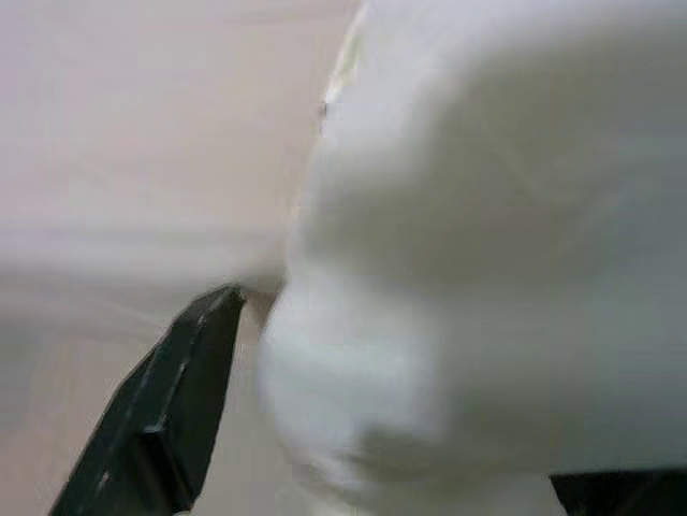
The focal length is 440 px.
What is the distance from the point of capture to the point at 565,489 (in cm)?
7.7

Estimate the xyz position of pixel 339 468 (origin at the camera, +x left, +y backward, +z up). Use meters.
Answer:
(0.001, -0.084, -0.041)

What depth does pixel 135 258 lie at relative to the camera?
10.4 cm

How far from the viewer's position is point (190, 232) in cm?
10.0

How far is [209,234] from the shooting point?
3.85 inches

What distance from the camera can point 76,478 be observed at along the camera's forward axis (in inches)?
2.46

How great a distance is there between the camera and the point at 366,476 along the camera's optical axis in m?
0.09

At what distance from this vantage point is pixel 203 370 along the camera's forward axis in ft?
0.27

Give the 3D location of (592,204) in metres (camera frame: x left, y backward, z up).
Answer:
(-0.056, -0.099, 0.011)

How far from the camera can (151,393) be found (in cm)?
7.3

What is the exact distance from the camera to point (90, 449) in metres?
0.07

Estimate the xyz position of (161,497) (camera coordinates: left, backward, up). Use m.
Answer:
(0.032, -0.076, -0.042)
